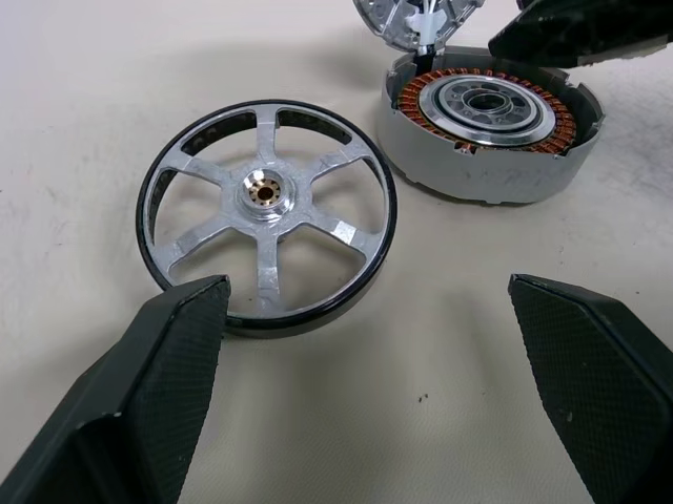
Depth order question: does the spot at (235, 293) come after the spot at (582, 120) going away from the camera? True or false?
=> False.
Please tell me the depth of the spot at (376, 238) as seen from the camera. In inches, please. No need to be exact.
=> 5in.
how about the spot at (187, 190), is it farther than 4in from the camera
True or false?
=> True.
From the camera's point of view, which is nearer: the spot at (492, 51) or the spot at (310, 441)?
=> The spot at (310, 441).
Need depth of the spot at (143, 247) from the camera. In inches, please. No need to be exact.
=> 5in.
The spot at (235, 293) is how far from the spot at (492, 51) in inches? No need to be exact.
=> 6in.
